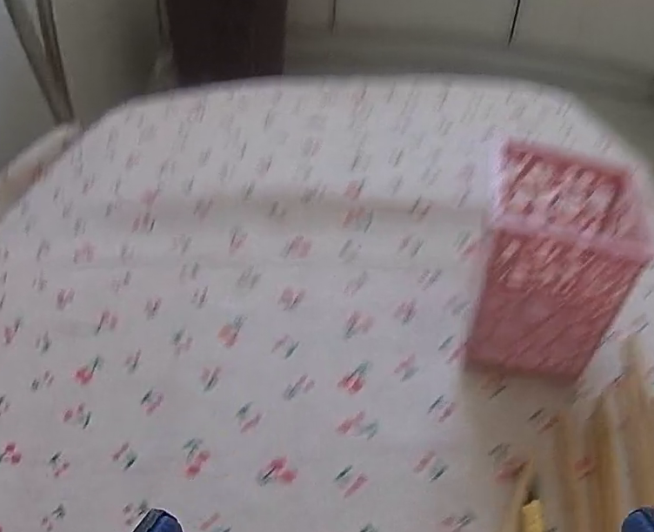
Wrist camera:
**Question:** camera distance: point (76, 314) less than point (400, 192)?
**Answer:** Yes

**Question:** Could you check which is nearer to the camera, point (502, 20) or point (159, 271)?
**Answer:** Point (159, 271)

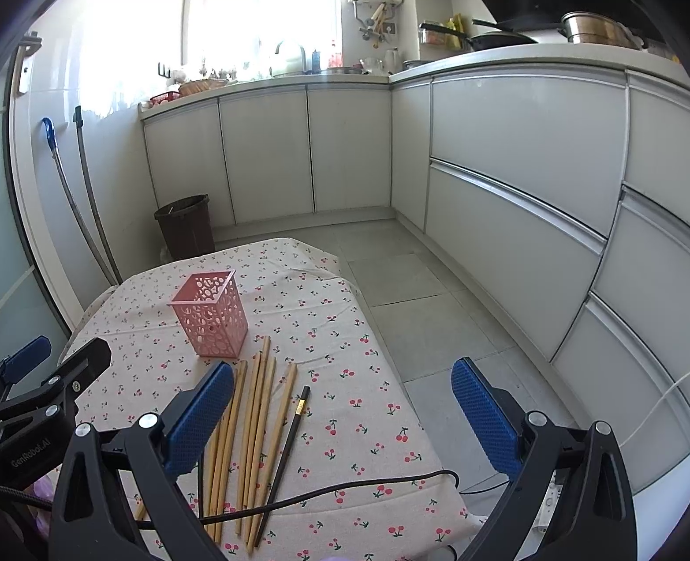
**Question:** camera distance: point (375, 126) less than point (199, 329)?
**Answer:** No

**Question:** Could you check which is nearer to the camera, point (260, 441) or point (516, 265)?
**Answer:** Point (260, 441)

